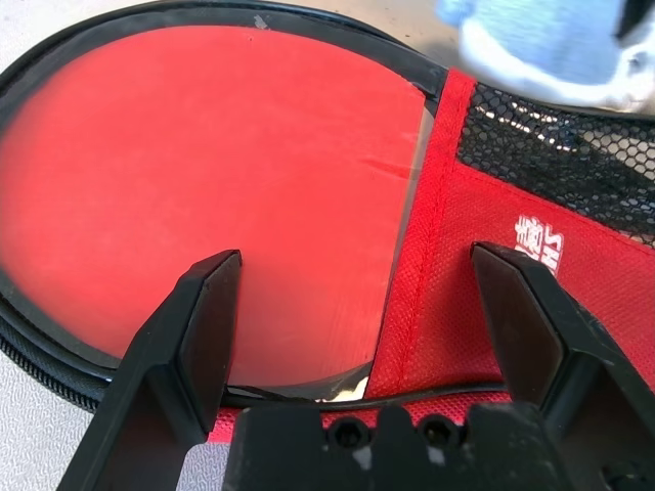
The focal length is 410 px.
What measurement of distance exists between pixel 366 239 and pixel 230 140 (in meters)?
0.06

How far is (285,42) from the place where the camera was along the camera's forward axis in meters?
0.17

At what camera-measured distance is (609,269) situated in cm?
12.7

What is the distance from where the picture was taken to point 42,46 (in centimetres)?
15.8

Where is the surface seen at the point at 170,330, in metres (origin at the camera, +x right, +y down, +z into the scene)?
(-0.032, 0.017, 0.081)

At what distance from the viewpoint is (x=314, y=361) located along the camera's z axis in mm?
113

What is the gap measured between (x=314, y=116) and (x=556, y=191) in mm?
92

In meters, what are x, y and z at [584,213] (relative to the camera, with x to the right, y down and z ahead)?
(0.089, -0.012, 0.138)

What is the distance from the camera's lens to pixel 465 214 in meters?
0.13

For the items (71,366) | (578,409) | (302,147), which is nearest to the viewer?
(578,409)

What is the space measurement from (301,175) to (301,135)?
19 mm

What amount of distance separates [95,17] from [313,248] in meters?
0.14

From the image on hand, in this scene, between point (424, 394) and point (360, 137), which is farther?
point (360, 137)

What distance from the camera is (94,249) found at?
12.6 cm

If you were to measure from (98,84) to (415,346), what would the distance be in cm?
15.2

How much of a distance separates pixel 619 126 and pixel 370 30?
0.11 metres

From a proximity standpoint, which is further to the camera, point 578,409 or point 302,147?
point 302,147

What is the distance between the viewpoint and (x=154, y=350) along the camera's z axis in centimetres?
7.6

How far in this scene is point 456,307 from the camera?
119 millimetres

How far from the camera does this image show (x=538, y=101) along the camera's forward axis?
6.34 inches

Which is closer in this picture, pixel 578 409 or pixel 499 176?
pixel 578 409

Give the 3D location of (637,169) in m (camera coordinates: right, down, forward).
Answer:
(0.114, -0.029, 0.148)

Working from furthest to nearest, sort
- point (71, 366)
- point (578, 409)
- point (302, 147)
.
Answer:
point (302, 147)
point (71, 366)
point (578, 409)
